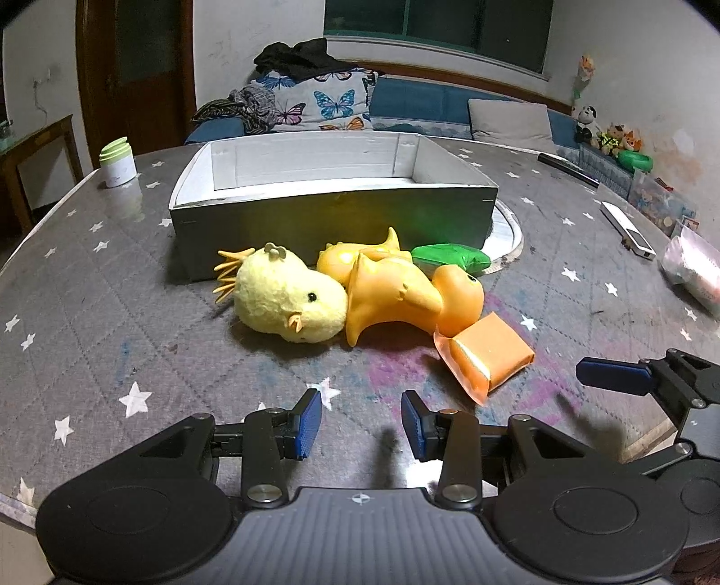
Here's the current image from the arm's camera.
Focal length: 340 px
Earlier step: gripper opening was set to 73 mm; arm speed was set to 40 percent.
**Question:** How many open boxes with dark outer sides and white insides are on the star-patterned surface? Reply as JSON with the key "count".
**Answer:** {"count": 1}

**Question:** I'd like the distance from the camera to the yellow plush chick at (288, 302).
**Answer:** I'd say 19.2 centimeters.

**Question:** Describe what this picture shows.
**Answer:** Black gripper jaws with blue tips reach towards a group of yellow and orange toys, a green object and an orange packet in front of an open box on a grey, star-patterned surface, with a blue sofa behind.

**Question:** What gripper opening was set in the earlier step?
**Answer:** 73 mm

**Question:** Which of the orange rubber duck at (396, 293) and point (572, 461) is the camera farther from?
**Answer:** The orange rubber duck at (396, 293), by depth.

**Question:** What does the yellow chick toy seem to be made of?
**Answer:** Soft, fuzzy plush fabric

**Question:** Tell me how far it is between the green lid at (114, 150) and the grey open box at (333, 212).
**Answer:** About 45.7 centimeters apart.

